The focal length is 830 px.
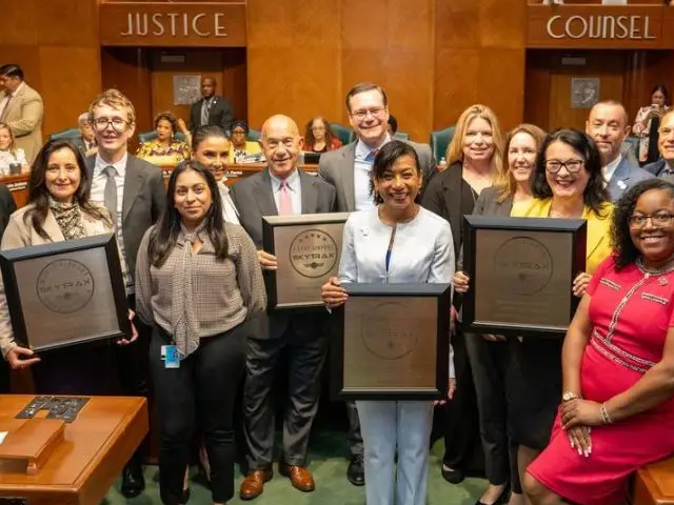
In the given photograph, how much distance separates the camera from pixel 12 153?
8.14 m

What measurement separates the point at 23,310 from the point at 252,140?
265 inches

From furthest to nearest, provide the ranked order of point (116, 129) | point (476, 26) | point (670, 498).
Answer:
point (476, 26), point (116, 129), point (670, 498)

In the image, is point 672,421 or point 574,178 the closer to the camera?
point 672,421

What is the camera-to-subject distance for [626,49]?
444 inches

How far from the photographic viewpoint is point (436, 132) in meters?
10.4

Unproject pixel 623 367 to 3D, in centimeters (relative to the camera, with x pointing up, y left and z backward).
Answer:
(-35, -86, -247)

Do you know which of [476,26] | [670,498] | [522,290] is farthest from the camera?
[476,26]

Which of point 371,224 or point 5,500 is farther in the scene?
point 371,224

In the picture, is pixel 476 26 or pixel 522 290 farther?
pixel 476 26

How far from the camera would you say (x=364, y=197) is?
3917 mm

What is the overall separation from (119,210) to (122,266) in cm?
33

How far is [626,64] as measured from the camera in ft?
37.8

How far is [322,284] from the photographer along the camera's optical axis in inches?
139

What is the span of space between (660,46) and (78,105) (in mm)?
7884

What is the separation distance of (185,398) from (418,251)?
3.67 feet

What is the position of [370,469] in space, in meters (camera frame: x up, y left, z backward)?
(-0.83, -0.13, -3.20)

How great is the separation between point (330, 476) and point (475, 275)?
1536 mm

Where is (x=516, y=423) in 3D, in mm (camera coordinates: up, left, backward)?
(-641, -674, -3105)

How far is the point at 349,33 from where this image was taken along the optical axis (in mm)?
10822

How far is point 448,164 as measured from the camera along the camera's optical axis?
153 inches

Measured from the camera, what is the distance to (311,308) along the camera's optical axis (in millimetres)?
3564

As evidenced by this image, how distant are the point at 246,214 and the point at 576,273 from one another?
152 cm
